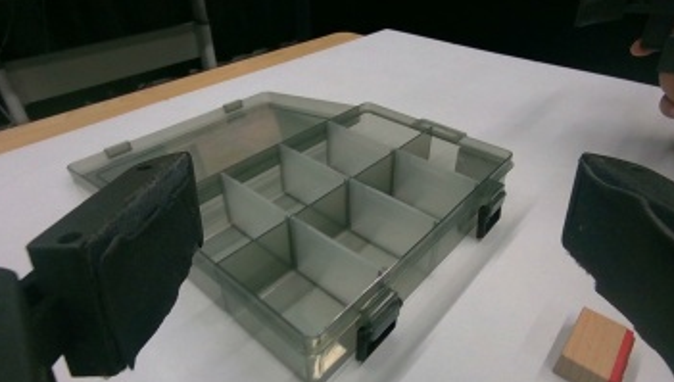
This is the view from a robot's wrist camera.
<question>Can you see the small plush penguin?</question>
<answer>No</answer>
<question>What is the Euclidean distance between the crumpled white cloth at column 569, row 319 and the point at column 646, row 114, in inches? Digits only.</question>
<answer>Crumpled white cloth not visible</answer>
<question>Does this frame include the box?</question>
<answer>Yes</answer>
